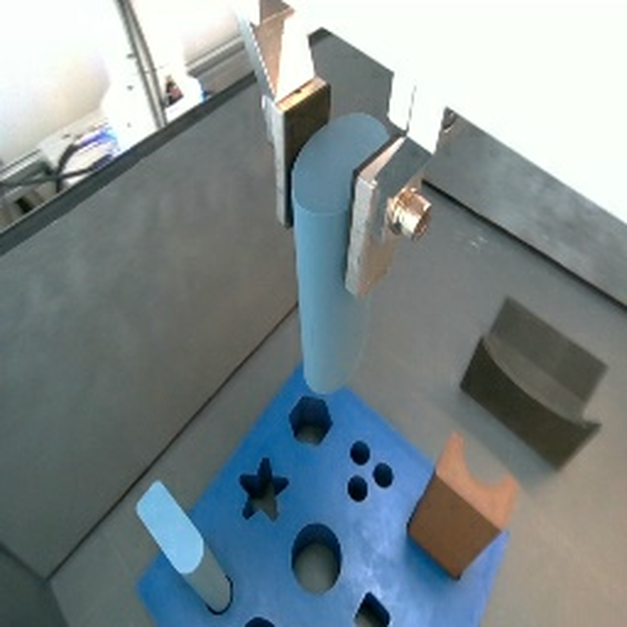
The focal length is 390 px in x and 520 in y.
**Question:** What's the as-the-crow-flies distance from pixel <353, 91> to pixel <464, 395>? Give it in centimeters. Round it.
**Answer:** Around 36 centimeters

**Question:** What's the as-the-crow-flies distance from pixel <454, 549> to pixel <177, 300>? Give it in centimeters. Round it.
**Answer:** Around 33 centimeters

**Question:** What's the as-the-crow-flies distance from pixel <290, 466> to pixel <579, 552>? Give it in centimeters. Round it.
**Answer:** Around 29 centimeters

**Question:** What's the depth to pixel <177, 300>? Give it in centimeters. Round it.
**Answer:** Around 43 centimeters

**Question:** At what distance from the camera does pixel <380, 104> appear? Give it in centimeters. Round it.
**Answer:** Around 59 centimeters

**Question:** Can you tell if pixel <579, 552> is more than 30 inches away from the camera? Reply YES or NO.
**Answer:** NO

